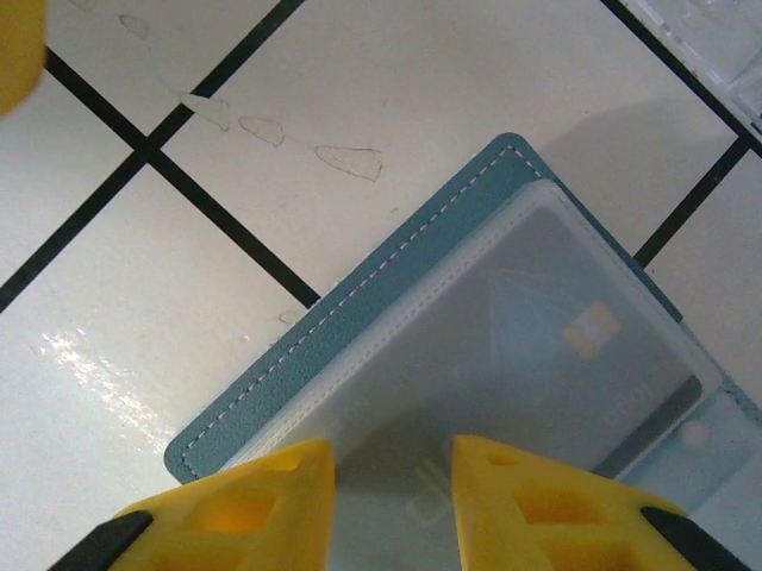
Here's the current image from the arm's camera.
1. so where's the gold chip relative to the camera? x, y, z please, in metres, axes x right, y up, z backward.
(0.045, -0.008, -0.100)
